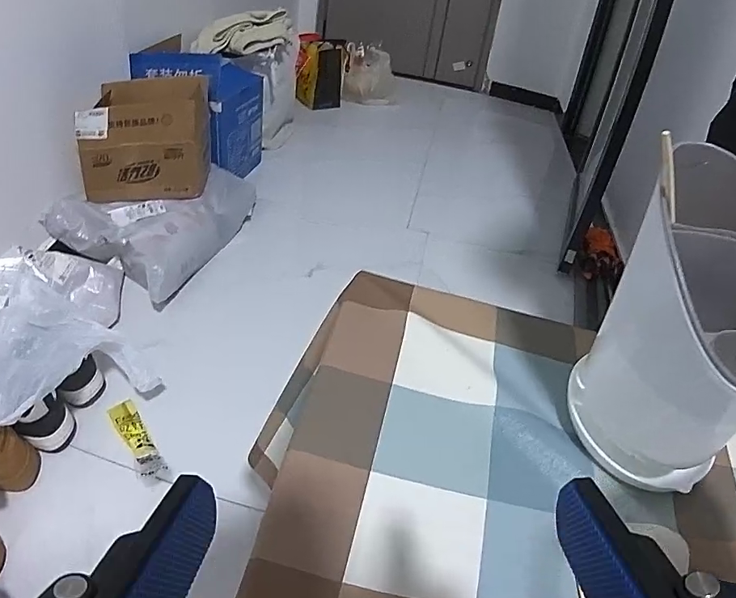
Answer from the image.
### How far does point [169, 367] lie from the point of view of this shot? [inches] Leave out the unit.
31.8

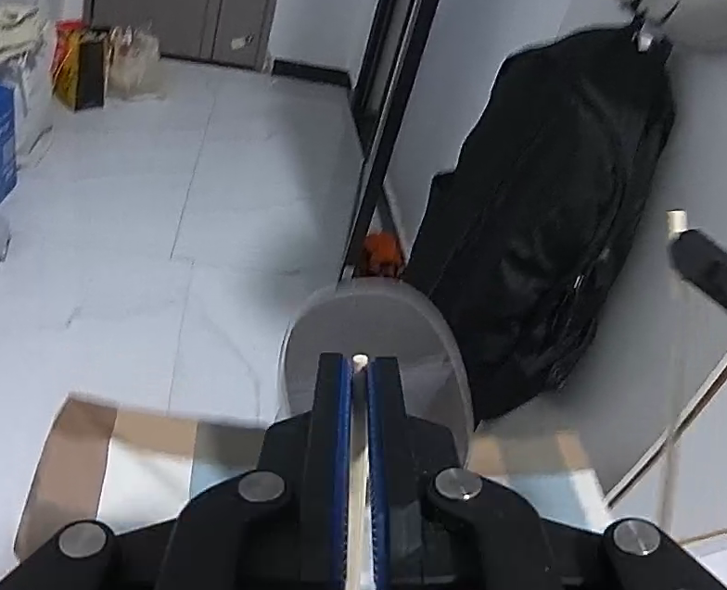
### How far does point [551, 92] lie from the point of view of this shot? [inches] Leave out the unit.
20.1

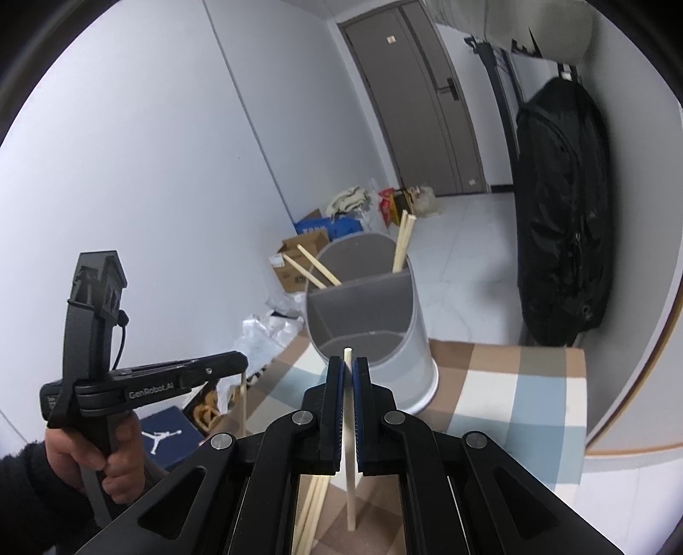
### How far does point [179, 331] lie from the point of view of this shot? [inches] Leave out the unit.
35.1

